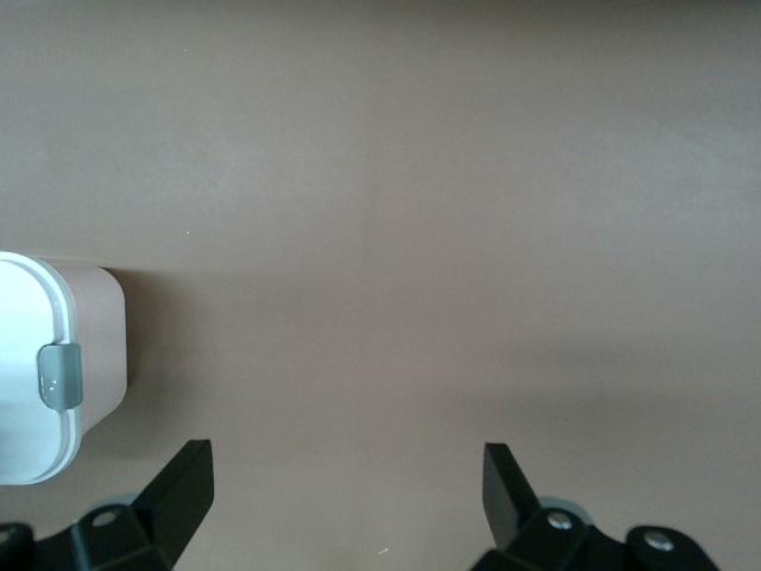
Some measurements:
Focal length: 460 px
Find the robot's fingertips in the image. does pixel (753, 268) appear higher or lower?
higher
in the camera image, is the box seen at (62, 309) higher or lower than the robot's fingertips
higher
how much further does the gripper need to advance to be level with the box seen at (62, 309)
0.289 m
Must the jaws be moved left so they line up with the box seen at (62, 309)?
yes
